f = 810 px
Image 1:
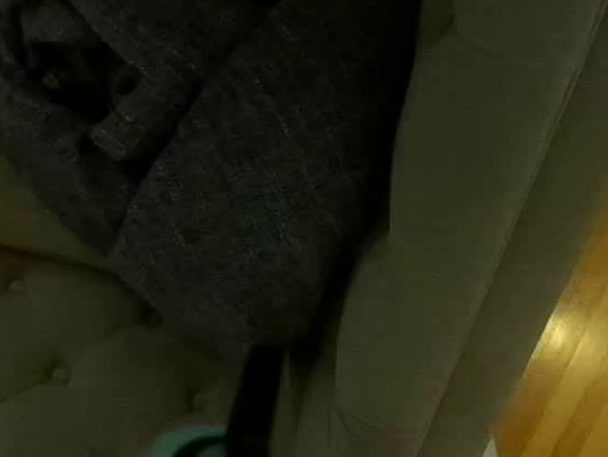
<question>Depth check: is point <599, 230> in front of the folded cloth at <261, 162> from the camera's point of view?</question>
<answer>no</answer>
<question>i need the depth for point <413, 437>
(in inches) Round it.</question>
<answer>28 in</answer>
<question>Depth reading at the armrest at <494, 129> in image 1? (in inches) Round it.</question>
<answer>23 in</answer>
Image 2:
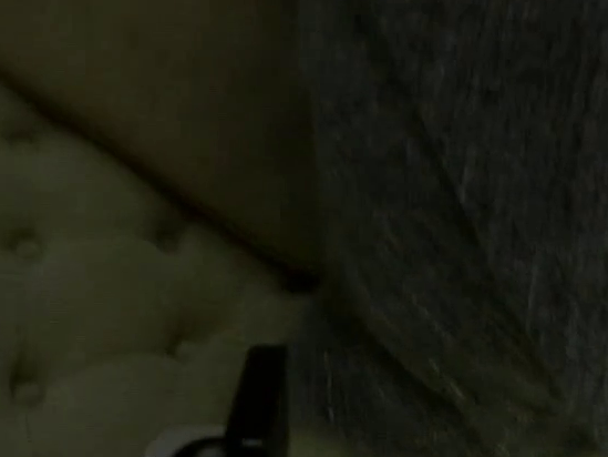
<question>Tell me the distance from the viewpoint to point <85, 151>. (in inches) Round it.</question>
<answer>29 in</answer>
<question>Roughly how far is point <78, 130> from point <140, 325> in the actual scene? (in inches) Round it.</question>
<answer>8 in</answer>
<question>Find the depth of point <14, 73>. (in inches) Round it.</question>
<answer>29 in</answer>
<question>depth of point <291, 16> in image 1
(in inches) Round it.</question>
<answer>26 in</answer>
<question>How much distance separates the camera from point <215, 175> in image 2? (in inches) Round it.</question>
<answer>26 in</answer>
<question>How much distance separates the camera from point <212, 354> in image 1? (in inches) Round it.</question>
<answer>35 in</answer>
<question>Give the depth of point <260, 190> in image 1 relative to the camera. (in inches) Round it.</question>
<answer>26 in</answer>
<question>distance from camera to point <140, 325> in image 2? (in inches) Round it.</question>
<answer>24 in</answer>
